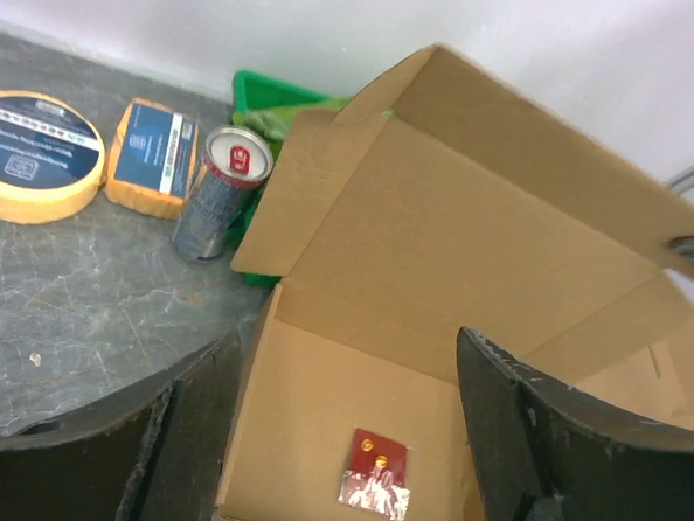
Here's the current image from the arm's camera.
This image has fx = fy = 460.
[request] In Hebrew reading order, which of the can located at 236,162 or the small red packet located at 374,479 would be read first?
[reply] the small red packet
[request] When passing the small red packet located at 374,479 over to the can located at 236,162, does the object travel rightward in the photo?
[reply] no
